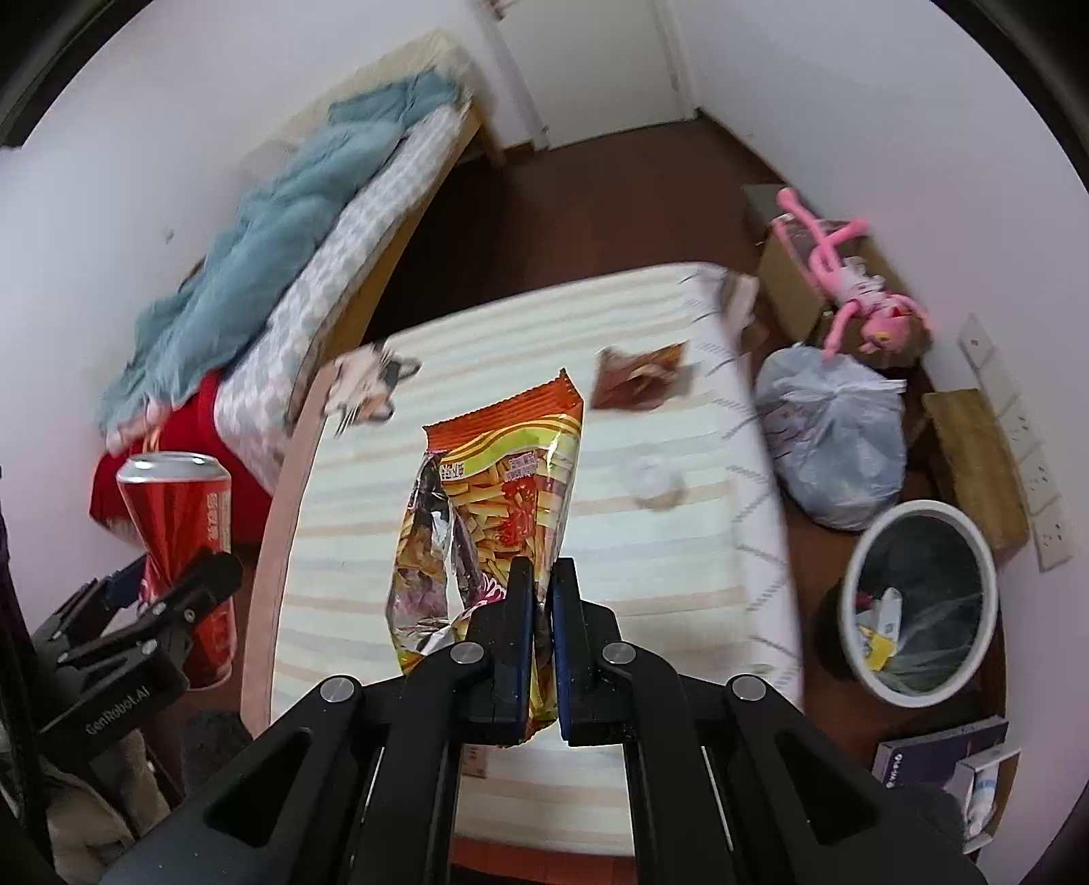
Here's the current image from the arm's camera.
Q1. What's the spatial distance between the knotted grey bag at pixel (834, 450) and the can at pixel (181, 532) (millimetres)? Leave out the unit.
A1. 820

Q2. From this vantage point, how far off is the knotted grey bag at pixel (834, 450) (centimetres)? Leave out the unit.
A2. 60.6

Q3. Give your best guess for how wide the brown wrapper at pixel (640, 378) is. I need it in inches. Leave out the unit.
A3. 1.9

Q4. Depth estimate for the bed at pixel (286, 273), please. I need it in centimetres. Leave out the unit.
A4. 72.6

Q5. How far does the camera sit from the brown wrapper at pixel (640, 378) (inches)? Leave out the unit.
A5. 13.9

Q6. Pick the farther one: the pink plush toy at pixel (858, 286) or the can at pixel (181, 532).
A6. pink plush toy

